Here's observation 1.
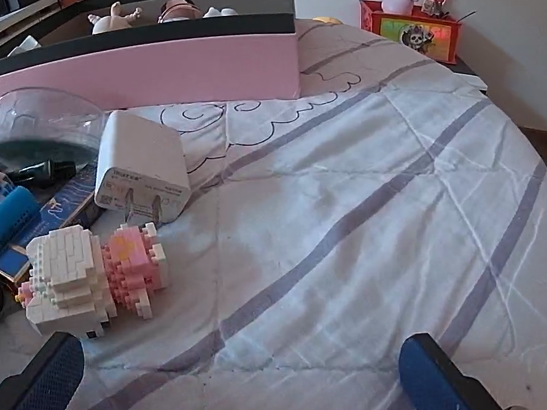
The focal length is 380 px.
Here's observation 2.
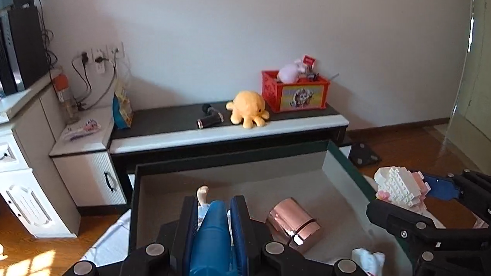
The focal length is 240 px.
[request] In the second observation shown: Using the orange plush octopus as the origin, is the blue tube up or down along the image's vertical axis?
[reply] down
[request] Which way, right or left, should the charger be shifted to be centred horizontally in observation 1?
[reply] right
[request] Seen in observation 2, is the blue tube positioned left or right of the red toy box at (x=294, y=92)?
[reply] left
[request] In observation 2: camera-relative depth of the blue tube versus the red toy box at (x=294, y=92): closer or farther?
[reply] closer
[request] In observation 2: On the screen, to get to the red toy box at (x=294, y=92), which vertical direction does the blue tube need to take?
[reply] up
